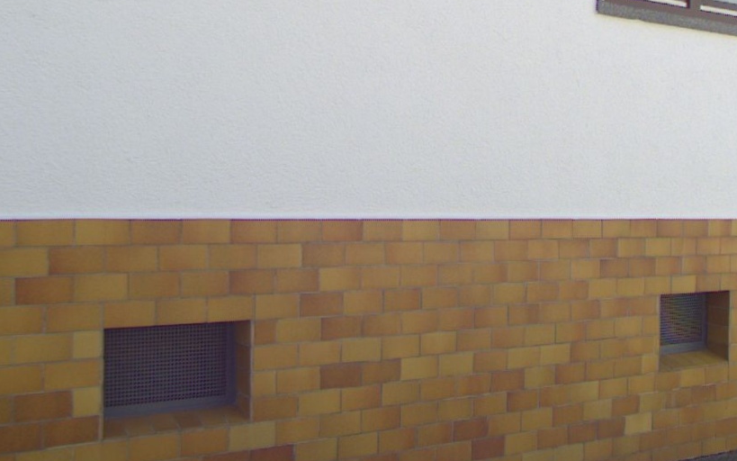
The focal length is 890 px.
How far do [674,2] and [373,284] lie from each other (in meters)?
2.41

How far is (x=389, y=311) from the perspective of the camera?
3881 millimetres

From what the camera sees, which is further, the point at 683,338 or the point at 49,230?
the point at 683,338

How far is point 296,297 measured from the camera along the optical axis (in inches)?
143

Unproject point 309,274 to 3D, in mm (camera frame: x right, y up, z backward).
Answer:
(-246, -171, -3670)

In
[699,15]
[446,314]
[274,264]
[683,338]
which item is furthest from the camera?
[683,338]

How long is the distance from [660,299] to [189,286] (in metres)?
2.77

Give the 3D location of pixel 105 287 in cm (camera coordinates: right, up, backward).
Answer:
(-95, -20, -324)

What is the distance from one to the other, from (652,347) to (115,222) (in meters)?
3.05

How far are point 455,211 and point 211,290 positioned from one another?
1209 millimetres

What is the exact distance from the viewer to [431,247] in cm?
399

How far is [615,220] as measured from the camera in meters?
4.53

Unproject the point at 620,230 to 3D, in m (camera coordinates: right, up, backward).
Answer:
(1.30, 0.01, -4.55)

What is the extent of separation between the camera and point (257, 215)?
3570 mm

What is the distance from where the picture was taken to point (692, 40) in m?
4.78

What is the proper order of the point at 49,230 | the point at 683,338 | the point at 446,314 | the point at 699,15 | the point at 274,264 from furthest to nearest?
1. the point at 683,338
2. the point at 699,15
3. the point at 446,314
4. the point at 274,264
5. the point at 49,230

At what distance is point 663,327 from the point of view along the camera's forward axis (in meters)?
4.98

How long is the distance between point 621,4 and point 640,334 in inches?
65.2

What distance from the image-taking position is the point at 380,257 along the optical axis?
12.7 feet

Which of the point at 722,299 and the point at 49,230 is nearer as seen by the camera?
the point at 49,230

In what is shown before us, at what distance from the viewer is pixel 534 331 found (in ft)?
13.9

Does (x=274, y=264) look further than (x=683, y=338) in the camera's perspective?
No

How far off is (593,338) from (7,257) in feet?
9.16
